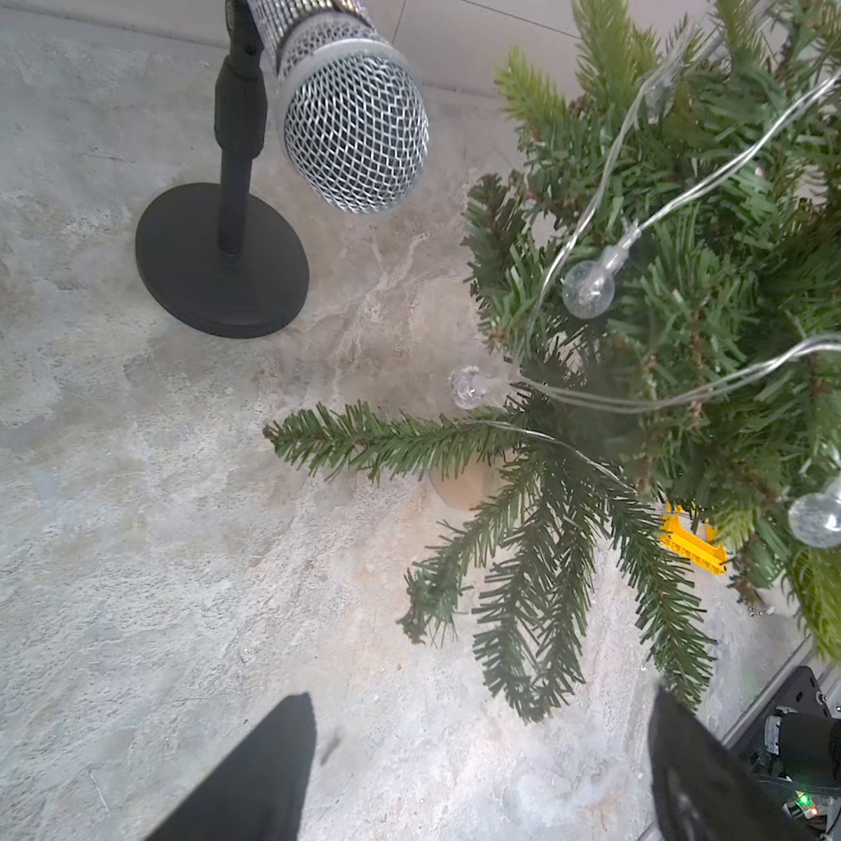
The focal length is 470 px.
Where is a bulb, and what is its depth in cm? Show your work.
Position in the image: (818, 515)
Opposite edges: (819, 493), (819, 547)
Apparent size = 547 - 493 = 54 px
Physical size ≈ 1.7 cm
Depth = focal length · physical size / apparent size = 470 · 1.7 / 54 = 14.8 cm
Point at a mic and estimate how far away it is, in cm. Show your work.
Position in the image: (350, 94)
Opposite edges: (276, 114), (417, 82)
Apparent size = √((417 - 276)² + (114 - 82)²) = 145 px
Physical size ≈ 4.6 cm
Depth = focal length · physical size / apparent size = 470 · 4.6 / 145 = 14.9 cm
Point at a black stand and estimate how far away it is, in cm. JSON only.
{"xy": [219, 252], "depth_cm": 33.7}
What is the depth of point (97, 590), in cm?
26.5
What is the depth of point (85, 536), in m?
0.27
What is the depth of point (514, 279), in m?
0.17
